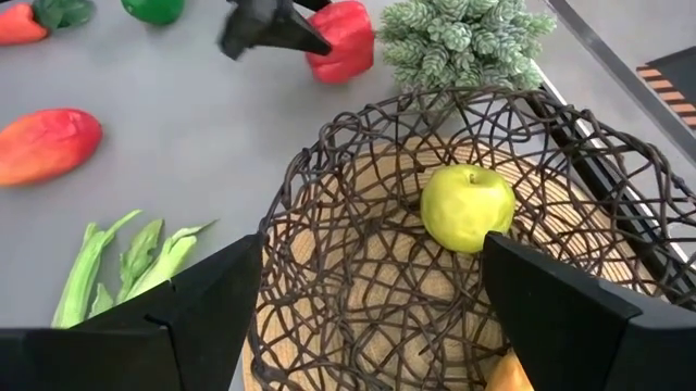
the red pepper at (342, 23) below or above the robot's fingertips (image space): above
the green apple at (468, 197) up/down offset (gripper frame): 4cm down
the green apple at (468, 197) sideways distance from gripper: 8cm to the right
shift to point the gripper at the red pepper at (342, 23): 2cm to the left, then 9cm up
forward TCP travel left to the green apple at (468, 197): 16cm
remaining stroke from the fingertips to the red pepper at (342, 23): 31cm
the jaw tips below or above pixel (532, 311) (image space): above
